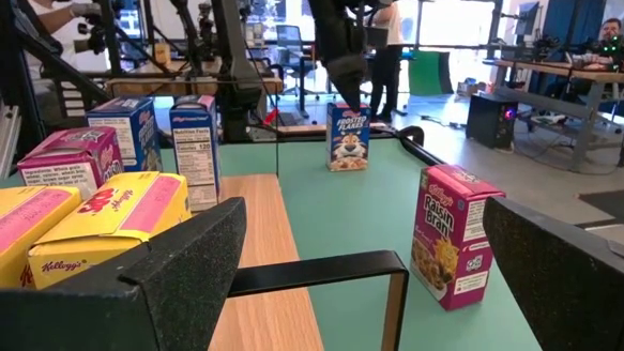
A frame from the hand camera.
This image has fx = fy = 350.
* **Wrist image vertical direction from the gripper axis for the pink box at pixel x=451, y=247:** Down.
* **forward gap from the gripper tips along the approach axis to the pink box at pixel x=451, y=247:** 172 mm.
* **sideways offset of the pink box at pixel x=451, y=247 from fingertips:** Right by 90 mm.
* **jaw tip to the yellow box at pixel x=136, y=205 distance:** 111 mm.
